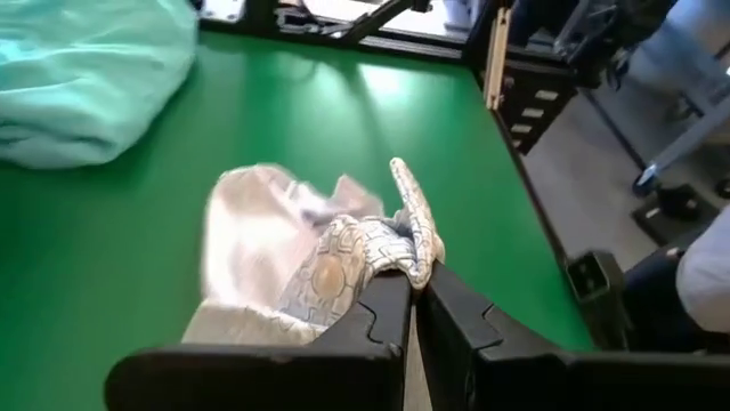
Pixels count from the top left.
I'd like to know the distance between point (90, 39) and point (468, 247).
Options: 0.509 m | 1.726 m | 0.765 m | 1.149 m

0.509 m

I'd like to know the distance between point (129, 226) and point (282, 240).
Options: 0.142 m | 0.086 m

0.142 m

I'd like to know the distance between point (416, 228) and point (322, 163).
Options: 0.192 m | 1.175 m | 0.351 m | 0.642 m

0.351 m

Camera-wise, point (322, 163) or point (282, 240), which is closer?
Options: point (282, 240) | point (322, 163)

point (282, 240)

